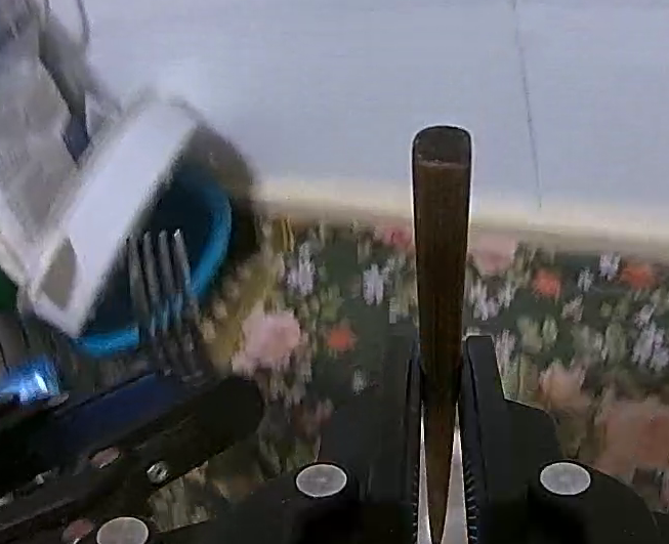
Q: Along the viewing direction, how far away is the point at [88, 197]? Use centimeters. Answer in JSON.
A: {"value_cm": 36.4}
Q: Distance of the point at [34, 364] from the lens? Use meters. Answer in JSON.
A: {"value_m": 0.428}
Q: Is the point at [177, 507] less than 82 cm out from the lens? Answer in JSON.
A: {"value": true}
